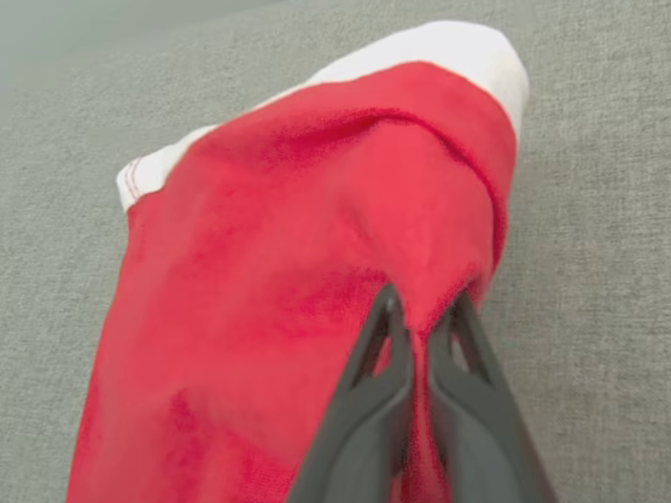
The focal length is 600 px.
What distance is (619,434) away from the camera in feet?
0.482

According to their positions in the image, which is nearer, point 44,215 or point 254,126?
point 254,126

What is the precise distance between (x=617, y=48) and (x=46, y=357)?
0.836 feet

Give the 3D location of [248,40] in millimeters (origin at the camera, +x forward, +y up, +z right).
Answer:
(316, 110, -45)

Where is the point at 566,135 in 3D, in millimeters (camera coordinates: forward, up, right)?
(193, 39, 77)

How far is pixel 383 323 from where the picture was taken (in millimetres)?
93

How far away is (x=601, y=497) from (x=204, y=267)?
11.4cm

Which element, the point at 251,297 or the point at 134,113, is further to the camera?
the point at 134,113

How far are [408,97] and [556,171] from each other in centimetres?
9.1

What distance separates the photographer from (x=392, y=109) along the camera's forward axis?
0.117 m

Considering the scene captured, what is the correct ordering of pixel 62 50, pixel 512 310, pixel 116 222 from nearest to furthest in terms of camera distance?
1. pixel 512 310
2. pixel 116 222
3. pixel 62 50

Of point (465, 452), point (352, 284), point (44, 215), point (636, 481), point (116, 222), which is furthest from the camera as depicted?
point (44, 215)

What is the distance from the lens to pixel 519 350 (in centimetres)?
16.8

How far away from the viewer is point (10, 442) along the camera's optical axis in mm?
251

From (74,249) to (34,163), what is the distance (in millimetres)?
88

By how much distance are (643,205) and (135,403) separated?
5.85 inches

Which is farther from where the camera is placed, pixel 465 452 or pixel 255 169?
pixel 255 169

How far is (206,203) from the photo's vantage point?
0.151m

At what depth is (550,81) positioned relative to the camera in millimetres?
206

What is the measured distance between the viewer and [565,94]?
20.0 centimetres

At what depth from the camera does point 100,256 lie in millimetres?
274

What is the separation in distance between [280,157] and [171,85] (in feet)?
0.680

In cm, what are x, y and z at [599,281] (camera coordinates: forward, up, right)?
(16.6, -0.9, 7.6)
